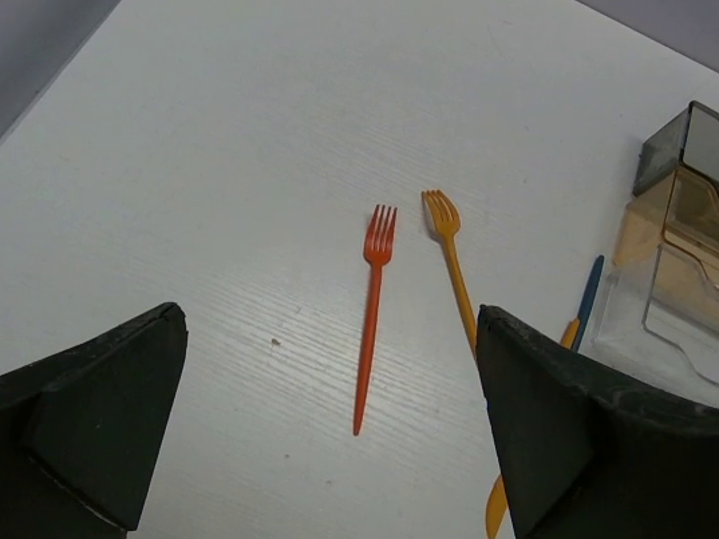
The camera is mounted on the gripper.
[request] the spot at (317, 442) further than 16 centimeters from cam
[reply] Yes.
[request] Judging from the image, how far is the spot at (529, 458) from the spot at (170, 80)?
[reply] Best guess: 43.1 centimeters.
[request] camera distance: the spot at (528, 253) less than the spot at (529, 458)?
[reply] No.
